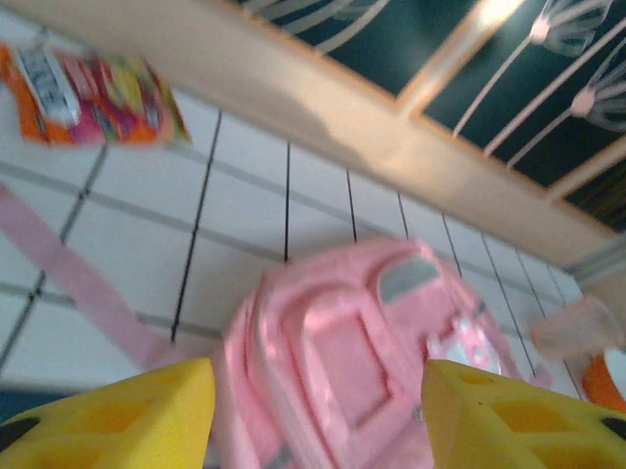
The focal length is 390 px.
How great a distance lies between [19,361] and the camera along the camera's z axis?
0.245 metres

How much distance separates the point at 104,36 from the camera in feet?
1.483

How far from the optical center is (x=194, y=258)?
14.04 inches

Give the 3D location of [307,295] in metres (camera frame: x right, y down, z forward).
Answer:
(-0.003, 0.048, 0.317)

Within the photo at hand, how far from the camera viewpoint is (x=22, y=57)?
0.347m

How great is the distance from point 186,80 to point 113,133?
0.172 metres

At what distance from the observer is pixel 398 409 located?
309mm

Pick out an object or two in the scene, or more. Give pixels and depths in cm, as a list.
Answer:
- red-orange snack bag [88, 93]: 35.2 cm

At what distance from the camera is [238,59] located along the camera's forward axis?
1.581 feet

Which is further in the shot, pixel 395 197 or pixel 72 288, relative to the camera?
pixel 395 197

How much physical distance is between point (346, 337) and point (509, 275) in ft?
1.545

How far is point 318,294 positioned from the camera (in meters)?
0.321

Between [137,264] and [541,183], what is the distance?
2.157ft

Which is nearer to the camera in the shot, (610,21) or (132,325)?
(132,325)

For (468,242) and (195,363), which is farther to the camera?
(468,242)

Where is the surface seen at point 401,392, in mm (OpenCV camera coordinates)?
(75, 130, 322)

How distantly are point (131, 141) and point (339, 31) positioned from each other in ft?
0.906

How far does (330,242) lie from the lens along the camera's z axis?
46.9 centimetres
